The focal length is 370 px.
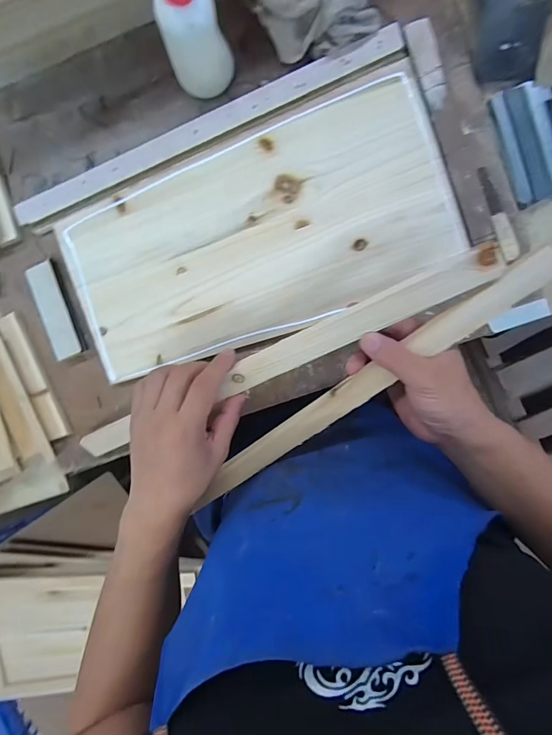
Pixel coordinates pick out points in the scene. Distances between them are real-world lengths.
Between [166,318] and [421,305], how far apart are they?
272 mm

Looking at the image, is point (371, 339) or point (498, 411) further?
point (498, 411)

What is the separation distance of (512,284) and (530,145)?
217 millimetres

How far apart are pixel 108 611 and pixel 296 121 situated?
0.52 m

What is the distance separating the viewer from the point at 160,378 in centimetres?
33.3

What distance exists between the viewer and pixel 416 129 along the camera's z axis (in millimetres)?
390

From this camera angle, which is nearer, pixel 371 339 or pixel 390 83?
pixel 371 339

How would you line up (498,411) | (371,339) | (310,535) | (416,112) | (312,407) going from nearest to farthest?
1. (310,535)
2. (371,339)
3. (312,407)
4. (416,112)
5. (498,411)

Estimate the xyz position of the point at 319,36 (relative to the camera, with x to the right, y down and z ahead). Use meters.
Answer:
(0.044, -0.335, 0.374)

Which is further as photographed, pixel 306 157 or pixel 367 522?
pixel 306 157

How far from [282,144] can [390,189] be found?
0.415ft

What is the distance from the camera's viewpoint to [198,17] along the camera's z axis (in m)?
0.33

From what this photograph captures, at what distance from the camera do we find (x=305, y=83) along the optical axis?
1.287ft

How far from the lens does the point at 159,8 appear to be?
0.32 meters

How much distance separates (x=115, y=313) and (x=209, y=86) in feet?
0.86

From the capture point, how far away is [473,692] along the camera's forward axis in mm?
165

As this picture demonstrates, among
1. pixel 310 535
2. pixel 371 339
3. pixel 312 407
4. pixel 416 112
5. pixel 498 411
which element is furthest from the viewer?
pixel 498 411

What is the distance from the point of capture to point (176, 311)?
42.3 cm

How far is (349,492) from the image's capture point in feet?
1.06

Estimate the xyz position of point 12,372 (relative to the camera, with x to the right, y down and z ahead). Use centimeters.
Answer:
(-31.1, 0.6, 43.9)

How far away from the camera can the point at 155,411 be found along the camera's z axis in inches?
12.86

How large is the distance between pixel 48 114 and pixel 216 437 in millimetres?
417

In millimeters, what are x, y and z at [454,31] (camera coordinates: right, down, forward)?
(191, -360, 398)
